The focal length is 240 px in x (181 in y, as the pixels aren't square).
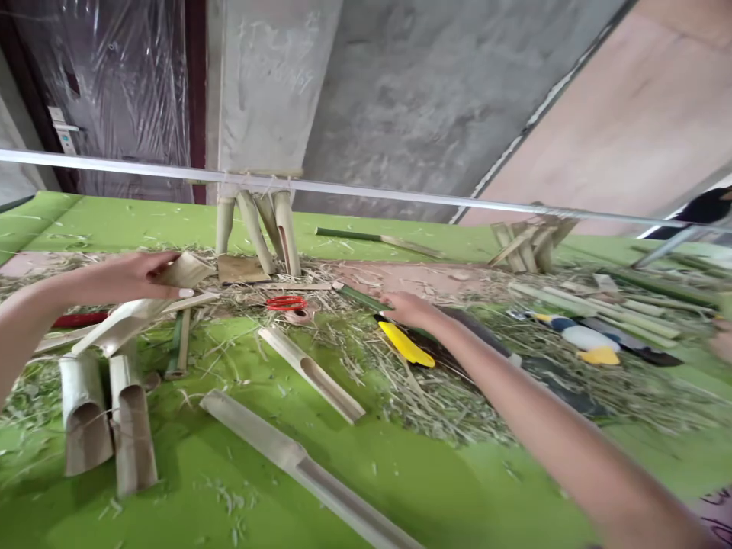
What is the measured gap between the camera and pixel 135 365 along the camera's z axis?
0.217 m

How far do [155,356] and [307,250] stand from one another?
1.936 ft

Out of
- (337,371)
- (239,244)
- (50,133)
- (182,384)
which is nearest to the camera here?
(182,384)

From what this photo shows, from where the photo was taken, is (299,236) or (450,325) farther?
(299,236)

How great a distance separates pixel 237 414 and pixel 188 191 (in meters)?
1.979

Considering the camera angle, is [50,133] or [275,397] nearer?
[275,397]

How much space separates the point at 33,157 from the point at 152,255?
0.484m

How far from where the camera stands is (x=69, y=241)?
1.306 feet

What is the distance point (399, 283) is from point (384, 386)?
0.410 metres

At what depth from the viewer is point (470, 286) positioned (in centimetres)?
88.9

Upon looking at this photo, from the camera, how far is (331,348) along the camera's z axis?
41.2 cm

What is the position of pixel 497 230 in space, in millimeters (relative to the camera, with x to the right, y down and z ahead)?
(427, -210, 1088)

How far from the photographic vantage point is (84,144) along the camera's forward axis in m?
0.940

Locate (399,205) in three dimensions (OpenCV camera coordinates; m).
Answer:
(0.302, -0.931, 2.755)

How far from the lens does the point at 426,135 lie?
7.402ft

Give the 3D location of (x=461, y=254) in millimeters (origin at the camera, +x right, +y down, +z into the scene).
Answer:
(351, -109, 1179)

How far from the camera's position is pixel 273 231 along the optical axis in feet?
1.813

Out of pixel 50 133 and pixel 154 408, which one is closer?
pixel 154 408

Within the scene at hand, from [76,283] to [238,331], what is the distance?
0.862ft

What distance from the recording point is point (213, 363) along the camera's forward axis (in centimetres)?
29.6

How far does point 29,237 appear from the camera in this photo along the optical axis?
1.146ft

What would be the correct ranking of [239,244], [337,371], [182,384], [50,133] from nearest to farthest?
[182,384] < [337,371] < [239,244] < [50,133]

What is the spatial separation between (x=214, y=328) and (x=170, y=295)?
0.186 metres
